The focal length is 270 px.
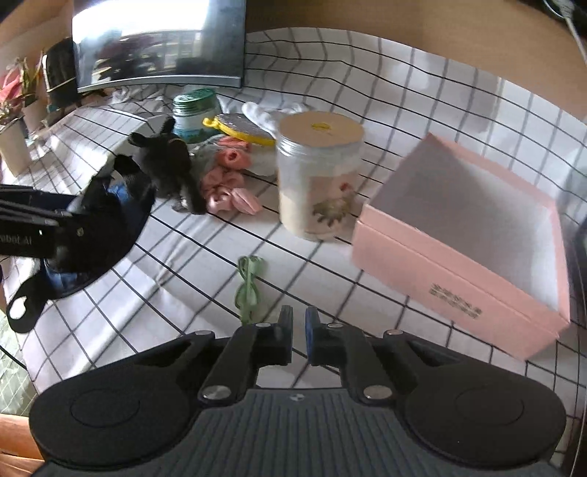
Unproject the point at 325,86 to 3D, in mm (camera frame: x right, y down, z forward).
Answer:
(41, -243, 356)

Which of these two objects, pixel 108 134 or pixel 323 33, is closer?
pixel 323 33

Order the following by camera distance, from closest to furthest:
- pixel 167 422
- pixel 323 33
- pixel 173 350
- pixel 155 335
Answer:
pixel 167 422
pixel 173 350
pixel 155 335
pixel 323 33

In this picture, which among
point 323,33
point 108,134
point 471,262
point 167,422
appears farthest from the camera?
point 108,134

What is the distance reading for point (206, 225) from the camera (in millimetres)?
275

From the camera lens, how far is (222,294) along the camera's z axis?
0.731ft

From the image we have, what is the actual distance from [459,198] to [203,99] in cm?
37.6

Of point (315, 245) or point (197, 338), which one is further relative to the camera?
point (315, 245)

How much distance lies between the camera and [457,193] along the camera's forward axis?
12.44 inches

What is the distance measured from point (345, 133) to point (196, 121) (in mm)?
246

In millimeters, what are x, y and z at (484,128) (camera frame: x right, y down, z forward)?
(273, -175, 301)

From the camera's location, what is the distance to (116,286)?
223 millimetres

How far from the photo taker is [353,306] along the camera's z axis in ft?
0.71

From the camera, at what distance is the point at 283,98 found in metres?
0.39

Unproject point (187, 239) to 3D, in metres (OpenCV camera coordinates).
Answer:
(-0.112, -0.010, 0.263)

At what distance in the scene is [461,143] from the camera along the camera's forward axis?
33.1cm

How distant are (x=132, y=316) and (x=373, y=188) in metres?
0.30

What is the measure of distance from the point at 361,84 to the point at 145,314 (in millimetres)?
407

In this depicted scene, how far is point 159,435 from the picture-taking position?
3.8 centimetres

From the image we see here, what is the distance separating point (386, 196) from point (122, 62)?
2.112 ft

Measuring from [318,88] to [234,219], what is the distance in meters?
0.24

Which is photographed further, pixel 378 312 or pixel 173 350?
pixel 378 312

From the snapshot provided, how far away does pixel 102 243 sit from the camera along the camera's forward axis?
5.53 inches
